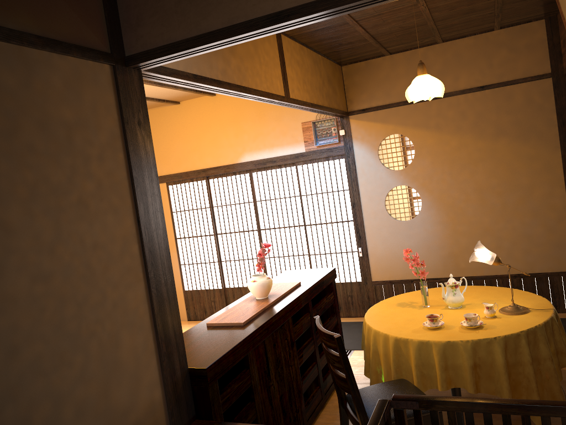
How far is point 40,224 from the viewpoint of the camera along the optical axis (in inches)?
69.1

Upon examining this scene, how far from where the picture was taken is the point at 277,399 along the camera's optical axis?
3.08 meters

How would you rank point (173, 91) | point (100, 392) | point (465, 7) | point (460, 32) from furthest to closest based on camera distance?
point (173, 91) → point (460, 32) → point (465, 7) → point (100, 392)

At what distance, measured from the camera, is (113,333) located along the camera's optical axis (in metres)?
2.01

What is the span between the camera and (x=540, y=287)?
17.1 feet

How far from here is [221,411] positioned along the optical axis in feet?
8.16

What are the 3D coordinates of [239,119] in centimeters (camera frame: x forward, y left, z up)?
(640, 57, 102)

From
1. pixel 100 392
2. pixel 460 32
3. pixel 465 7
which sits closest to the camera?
pixel 100 392

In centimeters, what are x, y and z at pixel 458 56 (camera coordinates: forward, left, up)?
(530, -190, 154)

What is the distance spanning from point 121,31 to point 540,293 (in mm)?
4894

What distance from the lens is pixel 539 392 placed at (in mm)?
3034

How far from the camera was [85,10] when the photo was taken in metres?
2.09

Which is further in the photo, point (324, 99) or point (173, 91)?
point (173, 91)

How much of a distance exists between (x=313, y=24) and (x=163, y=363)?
9.67 feet

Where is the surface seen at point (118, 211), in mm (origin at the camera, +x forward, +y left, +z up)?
(2122, 715, -58)

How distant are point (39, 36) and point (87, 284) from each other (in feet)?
3.14

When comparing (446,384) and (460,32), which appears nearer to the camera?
(446,384)

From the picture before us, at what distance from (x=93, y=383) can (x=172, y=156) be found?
17.1 ft

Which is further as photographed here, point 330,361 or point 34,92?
point 330,361

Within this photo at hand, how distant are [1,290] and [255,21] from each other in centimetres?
136

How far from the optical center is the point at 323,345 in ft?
9.45

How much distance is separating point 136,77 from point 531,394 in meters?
2.88

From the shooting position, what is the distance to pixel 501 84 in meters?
5.16
